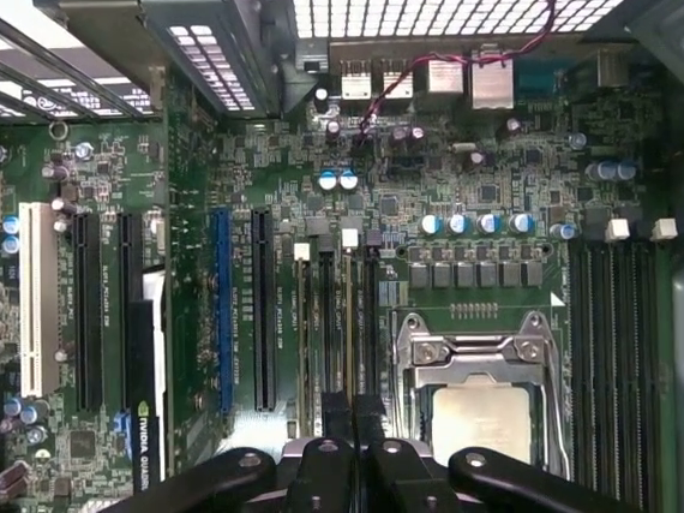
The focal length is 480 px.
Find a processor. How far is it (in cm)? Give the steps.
Location: (484, 418)
Opposite edges: (433, 424), (531, 424)
Size in pixels = 531 - 433 = 98 px
Real size: about 4.3 cm
Distance from the camera = focal length * real size / size in pixels = 480 * 4.3 / 98 = 21.1 cm
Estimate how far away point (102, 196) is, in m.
0.222
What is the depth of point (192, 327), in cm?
17.0
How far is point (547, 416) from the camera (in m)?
0.213
